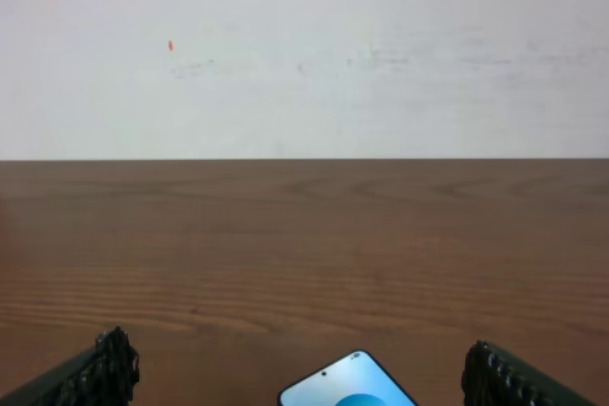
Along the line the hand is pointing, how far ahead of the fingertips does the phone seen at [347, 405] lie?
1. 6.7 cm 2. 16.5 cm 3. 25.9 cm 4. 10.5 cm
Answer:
4. 10.5 cm
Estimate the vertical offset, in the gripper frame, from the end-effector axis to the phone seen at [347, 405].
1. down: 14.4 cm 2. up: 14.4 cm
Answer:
1. down: 14.4 cm
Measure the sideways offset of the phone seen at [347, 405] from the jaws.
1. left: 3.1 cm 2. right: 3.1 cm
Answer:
2. right: 3.1 cm
